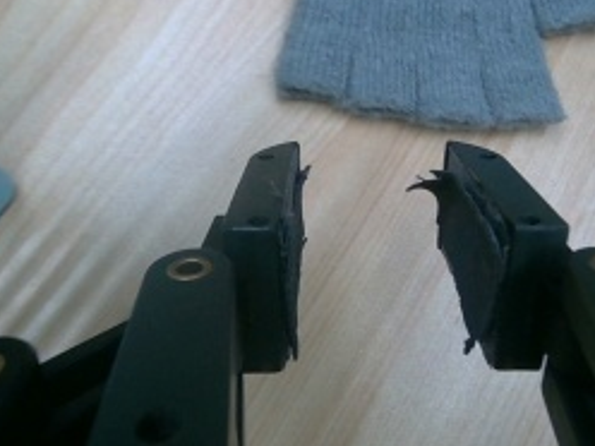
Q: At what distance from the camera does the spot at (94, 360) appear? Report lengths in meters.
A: Approx. 0.070 m.
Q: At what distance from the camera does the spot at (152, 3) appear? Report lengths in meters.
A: Approx. 0.175 m.
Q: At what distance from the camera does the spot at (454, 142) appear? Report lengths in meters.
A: Approx. 0.109 m.
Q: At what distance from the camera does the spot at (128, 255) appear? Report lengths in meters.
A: Approx. 0.152 m.
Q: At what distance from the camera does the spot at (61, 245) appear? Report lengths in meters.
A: Approx. 0.152 m.
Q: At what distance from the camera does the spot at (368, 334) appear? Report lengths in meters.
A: Approx. 0.147 m.
